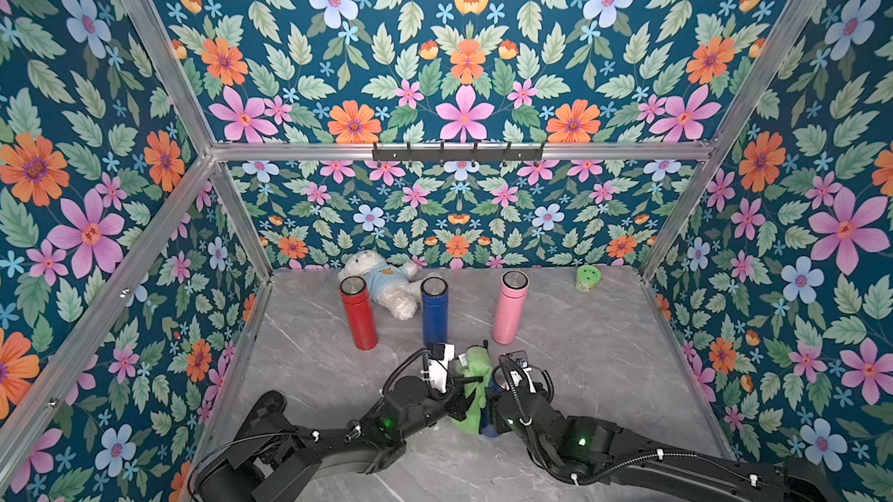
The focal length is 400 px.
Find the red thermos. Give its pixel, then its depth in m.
(356, 296), 0.890 m
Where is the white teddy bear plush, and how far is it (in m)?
(392, 286), 1.078 m
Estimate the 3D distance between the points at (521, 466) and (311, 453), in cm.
53.8
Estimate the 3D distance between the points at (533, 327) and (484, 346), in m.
0.264
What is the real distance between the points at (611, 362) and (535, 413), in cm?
55.8
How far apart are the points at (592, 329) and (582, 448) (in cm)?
60.8
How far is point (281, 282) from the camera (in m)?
1.217
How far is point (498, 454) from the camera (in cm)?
87.6
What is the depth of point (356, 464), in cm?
59.1
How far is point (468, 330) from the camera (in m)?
1.087
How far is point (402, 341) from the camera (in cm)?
105.6
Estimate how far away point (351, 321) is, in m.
0.981
